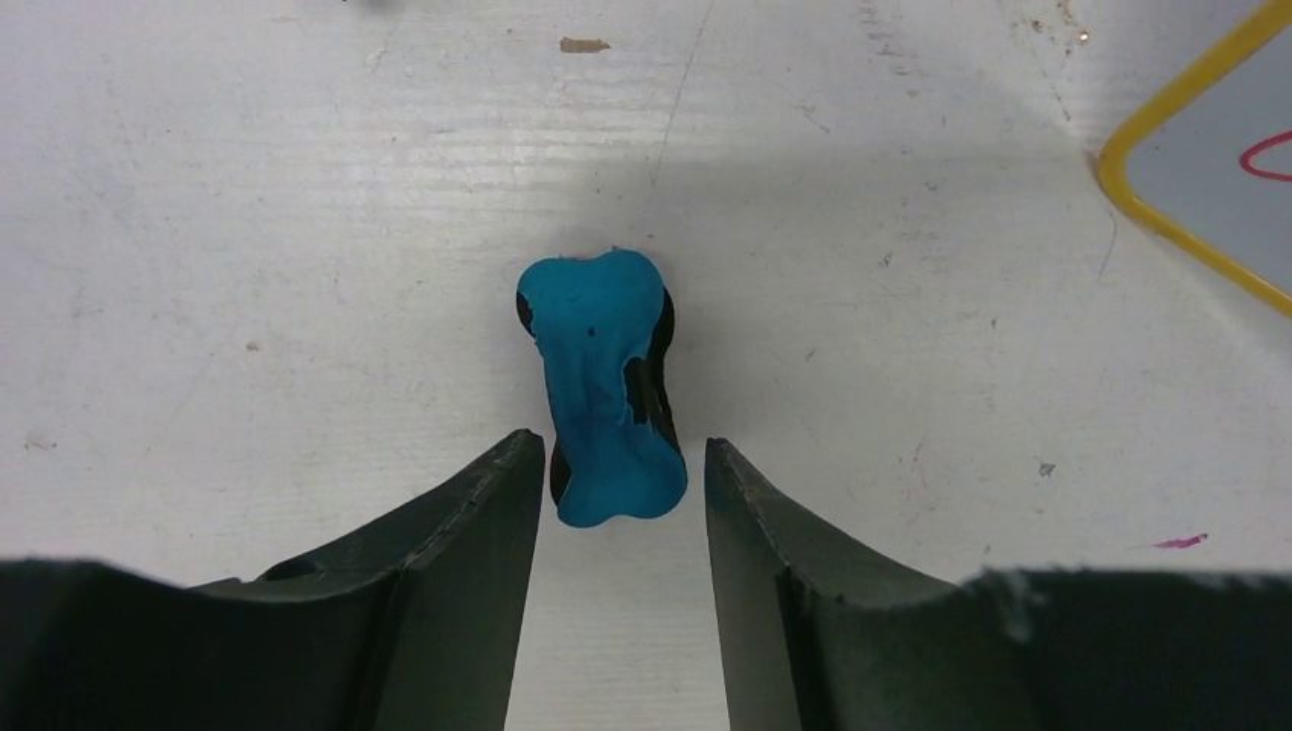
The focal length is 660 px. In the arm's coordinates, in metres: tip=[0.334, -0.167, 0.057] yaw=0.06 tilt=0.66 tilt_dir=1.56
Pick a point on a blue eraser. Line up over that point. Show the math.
Blue eraser: pixel (598, 366)
Spot straight below the gripper: (618, 420)
Offset right in the image ~ -0.005 m
Offset up in the image ~ 0.014 m
Image right, in the arm's axes = (cos(yaw), sin(yaw)) = (cos(0.06), sin(0.06)) = (0.998, 0.060)
Image up, in the arm's axes = (-sin(yaw), cos(yaw)) = (-0.060, 0.998)
Move = offset right * image right + offset up * image up = -0.005 * (0.998, 0.060) + 0.014 * (-0.060, 0.998) = (-0.006, 0.014) m
Goal = tip + move = (0.334, -0.167) + (-0.006, 0.014) = (0.328, -0.153) m
Distance to move = sqrt((-0.006)**2 + 0.014**2) = 0.015 m
Lined up already (within 0.02 m)? 0.015 < 0.02, so yes
